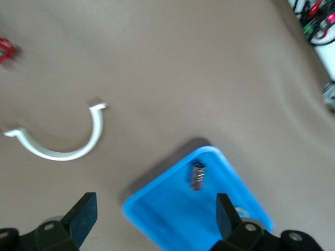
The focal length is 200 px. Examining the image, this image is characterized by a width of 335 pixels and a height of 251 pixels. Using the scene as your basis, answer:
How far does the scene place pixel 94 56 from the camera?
1.271 ft

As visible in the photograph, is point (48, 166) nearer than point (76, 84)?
No

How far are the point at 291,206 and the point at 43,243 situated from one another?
0.625 metres

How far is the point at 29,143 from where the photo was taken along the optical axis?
0.402 meters

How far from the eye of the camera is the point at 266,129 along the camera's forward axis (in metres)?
0.472

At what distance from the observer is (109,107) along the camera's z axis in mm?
420

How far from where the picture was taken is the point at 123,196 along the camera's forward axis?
0.486 metres

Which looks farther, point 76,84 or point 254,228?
point 76,84

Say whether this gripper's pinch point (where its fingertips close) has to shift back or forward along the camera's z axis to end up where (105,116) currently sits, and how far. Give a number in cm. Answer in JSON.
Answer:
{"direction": "forward", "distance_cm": 26.0}

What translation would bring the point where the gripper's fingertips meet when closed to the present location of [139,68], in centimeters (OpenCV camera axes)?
(-4.9, -18.0, 23.9)

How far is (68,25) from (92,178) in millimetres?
319

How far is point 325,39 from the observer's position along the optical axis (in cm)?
41.3

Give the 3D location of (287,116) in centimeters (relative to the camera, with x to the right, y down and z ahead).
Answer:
(27.4, -2.6, 46.7)

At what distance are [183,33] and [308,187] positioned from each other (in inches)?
19.94

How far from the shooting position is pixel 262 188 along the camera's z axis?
521 mm

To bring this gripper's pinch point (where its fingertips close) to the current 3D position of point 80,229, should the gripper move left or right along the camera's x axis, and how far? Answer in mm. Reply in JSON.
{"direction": "left", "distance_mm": 45}

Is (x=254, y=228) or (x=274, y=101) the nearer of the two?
(x=254, y=228)

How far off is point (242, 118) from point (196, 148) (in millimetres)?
125

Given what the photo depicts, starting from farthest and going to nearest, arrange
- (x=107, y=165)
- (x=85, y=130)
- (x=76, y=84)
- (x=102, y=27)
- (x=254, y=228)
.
(x=107, y=165), (x=85, y=130), (x=76, y=84), (x=102, y=27), (x=254, y=228)

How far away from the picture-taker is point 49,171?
447mm

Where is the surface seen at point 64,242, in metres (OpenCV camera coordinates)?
(-0.045, 0.049, 0.086)

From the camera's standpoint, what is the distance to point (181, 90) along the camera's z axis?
0.425 meters

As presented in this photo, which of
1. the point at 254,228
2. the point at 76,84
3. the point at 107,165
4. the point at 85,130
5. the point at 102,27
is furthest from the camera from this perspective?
the point at 107,165

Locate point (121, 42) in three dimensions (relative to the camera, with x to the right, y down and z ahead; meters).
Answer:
(-0.091, -0.164, 0.385)

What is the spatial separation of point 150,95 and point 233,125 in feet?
0.652

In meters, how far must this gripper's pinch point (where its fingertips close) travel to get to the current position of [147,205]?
0.360

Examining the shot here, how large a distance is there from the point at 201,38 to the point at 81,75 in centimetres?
24.6
